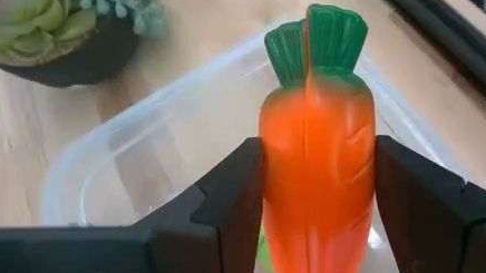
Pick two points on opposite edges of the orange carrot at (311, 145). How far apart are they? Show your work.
True span ~ 3.0 cm
Edges: (263, 145), (373, 145)
Span in the image = 373 - 263 = 110 px
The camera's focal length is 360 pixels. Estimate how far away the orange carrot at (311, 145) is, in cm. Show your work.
Distance = focal length * true span / span in the image = 360 * 3.0 / 110 = 9.8 cm
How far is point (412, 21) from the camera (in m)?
0.258
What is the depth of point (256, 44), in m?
0.191
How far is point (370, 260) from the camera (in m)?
0.197
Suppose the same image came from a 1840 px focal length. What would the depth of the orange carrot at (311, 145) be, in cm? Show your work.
Distance = focal length * true span / span in the image = 1840 * 3.0 / 110 = 50.2 cm
